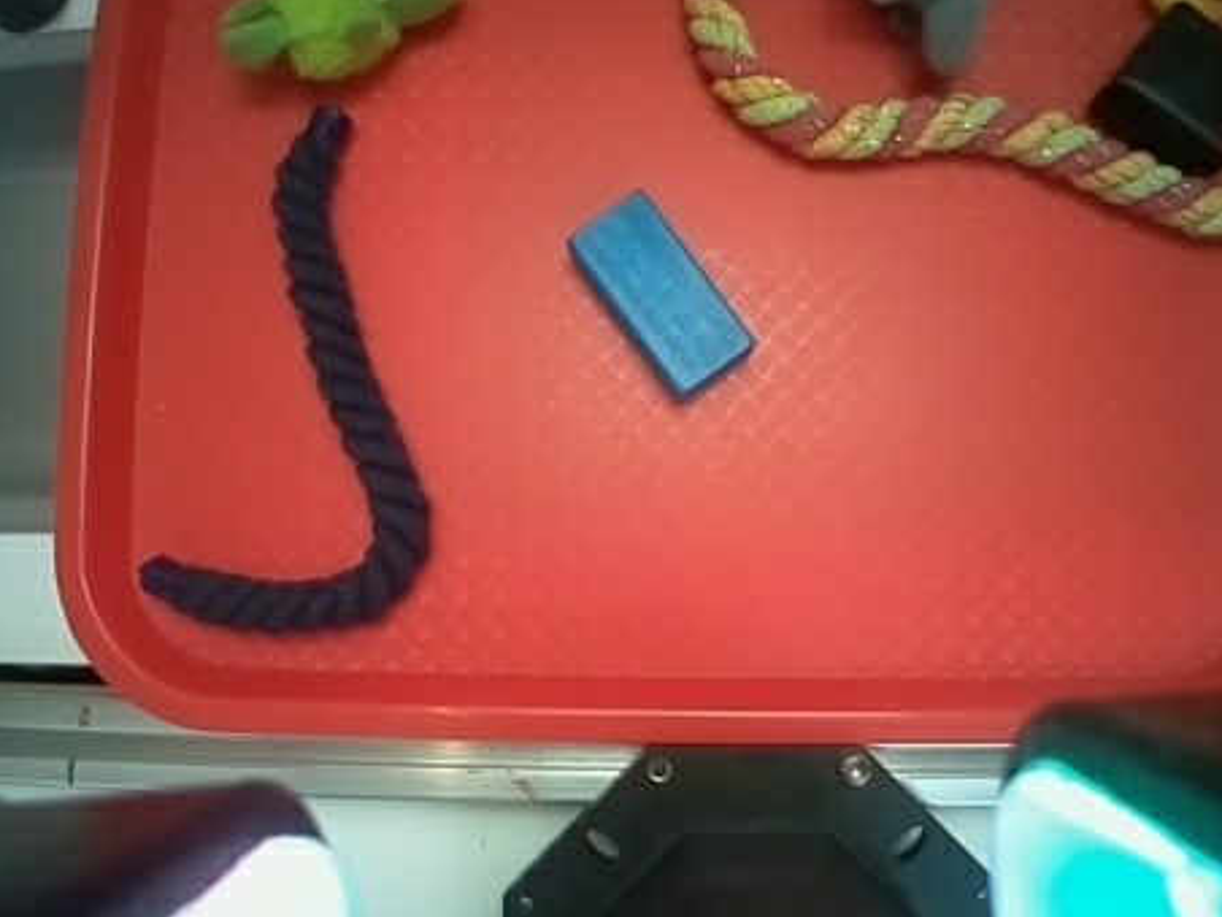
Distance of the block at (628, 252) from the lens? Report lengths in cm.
28.2 centimeters
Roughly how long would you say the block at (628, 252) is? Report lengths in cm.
6.2 centimeters
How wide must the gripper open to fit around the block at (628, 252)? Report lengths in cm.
3.0 centimeters
